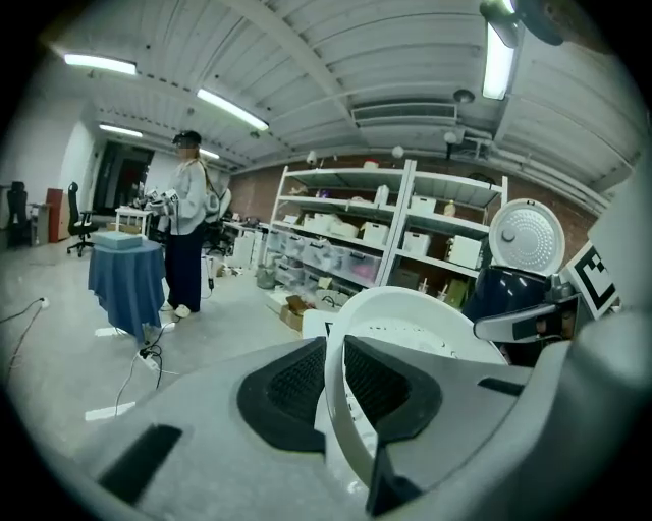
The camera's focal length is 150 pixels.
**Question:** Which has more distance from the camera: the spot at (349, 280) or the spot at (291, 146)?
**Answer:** the spot at (291, 146)

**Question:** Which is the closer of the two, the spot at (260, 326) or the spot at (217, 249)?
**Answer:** the spot at (260, 326)

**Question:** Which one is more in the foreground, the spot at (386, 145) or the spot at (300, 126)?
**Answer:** the spot at (386, 145)

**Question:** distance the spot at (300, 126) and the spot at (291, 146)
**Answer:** approximately 0.86 m

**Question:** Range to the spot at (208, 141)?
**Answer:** approximately 2.82 m

